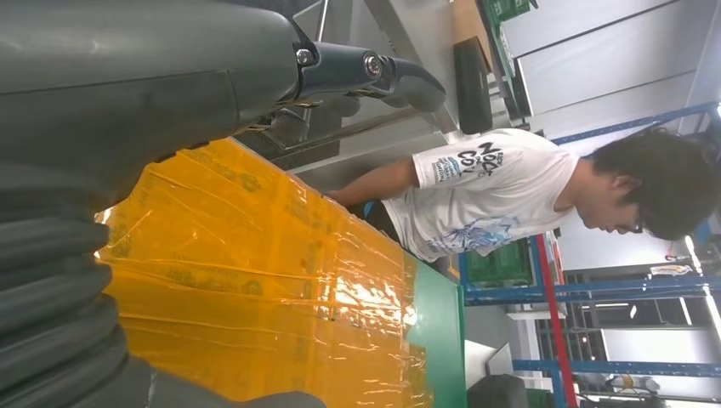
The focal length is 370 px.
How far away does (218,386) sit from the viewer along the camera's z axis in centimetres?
28.1
